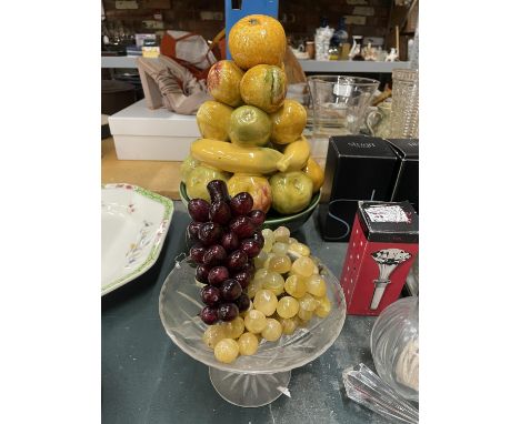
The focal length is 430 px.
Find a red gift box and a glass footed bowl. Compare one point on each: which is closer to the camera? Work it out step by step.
Red gift box: pixel (379, 255), depth ≈ 52.5 cm
Glass footed bowl: pixel (268, 357), depth ≈ 43.8 cm
Compare the depths: 43.8 < 52.5
Closer: glass footed bowl
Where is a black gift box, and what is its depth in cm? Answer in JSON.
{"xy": [355, 181], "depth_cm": 66.5}
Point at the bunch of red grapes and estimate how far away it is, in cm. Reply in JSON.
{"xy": [225, 250], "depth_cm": 43.9}
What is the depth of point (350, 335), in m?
0.555
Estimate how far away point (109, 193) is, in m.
0.756
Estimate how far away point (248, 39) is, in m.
0.578
